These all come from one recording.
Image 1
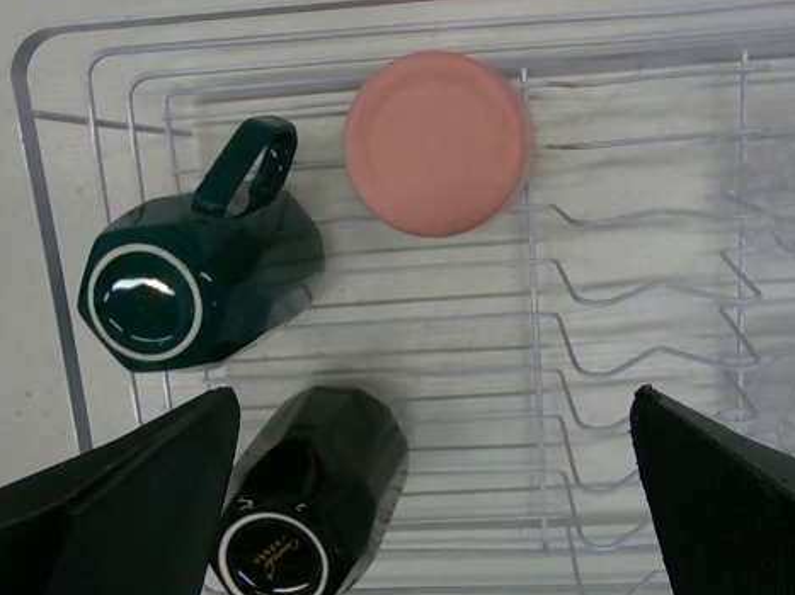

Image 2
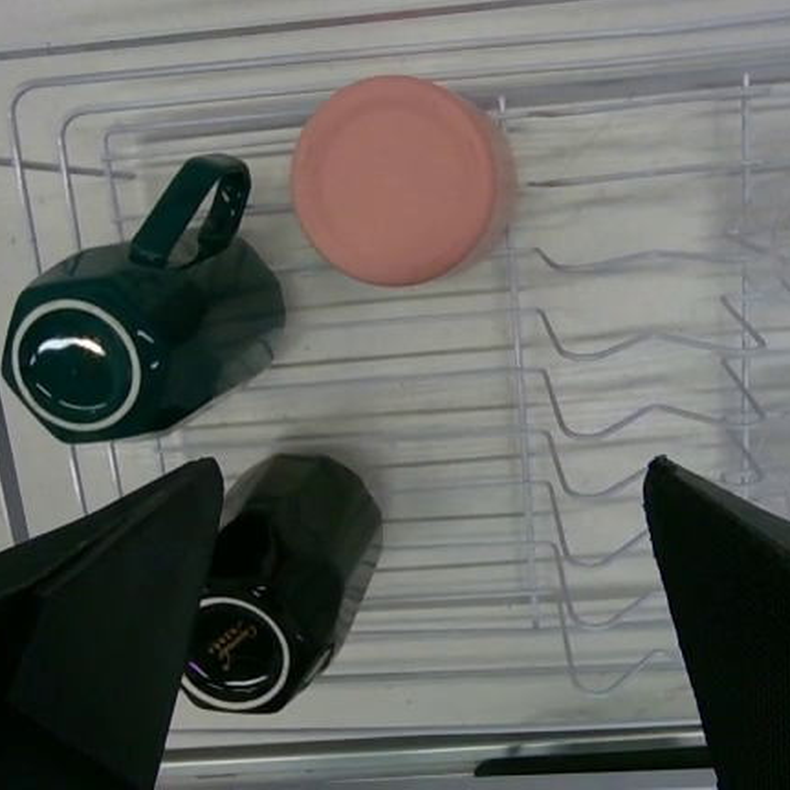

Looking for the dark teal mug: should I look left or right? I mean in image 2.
left

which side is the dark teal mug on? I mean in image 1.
left

